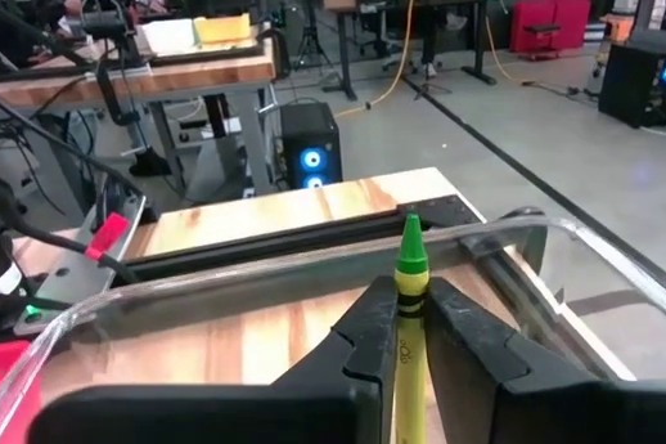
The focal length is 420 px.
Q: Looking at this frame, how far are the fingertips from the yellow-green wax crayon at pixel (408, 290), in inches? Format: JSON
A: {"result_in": 0.4}
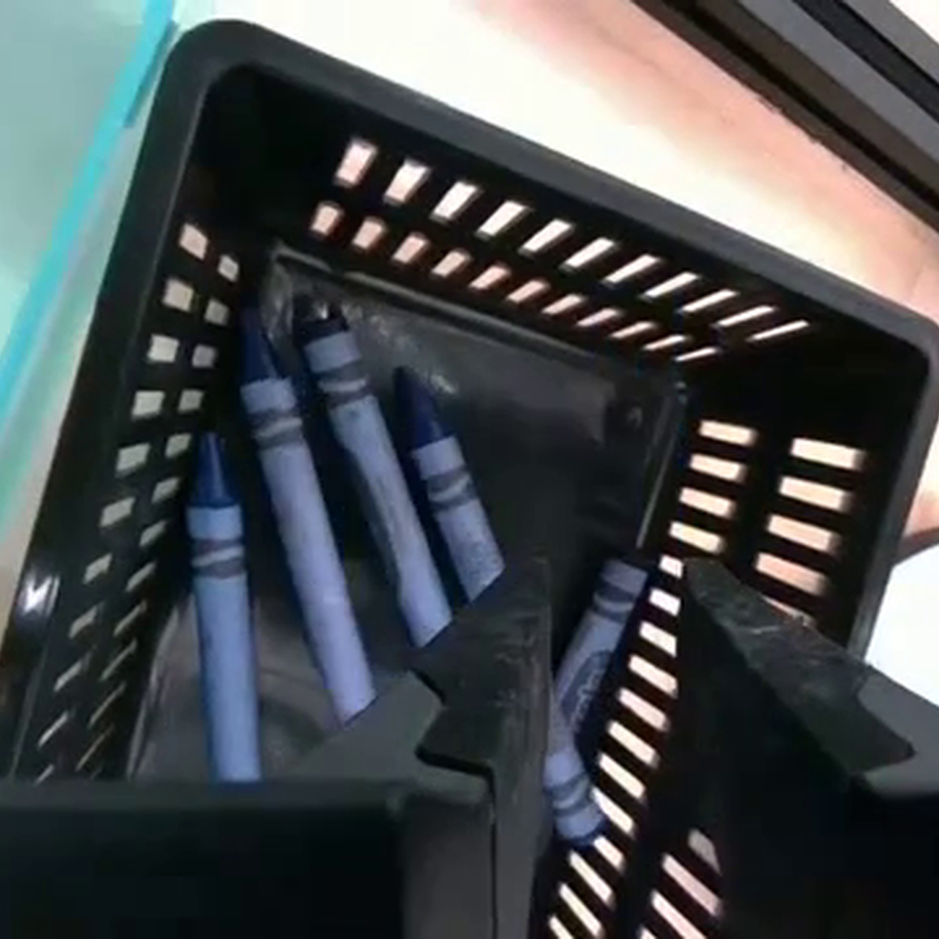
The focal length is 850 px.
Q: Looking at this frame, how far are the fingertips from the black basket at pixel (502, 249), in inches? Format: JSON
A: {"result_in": 2.2}
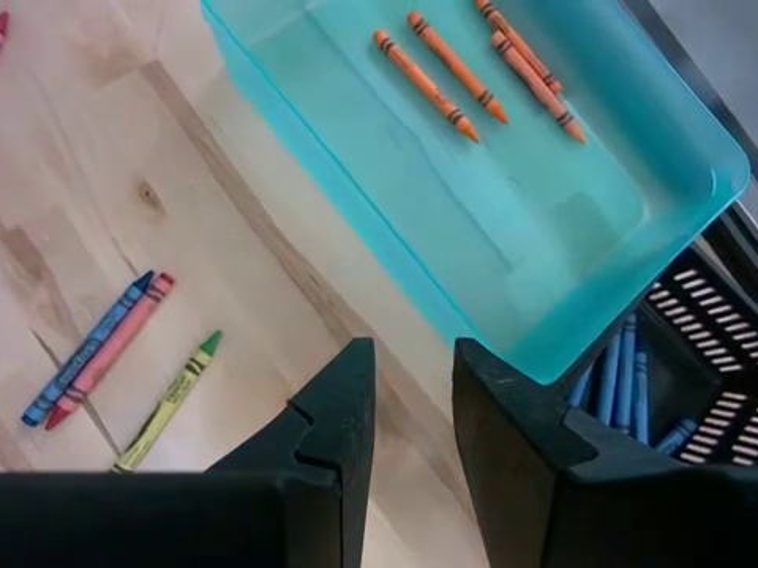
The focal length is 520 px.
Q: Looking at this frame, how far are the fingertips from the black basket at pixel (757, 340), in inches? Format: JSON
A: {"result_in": 10.5}
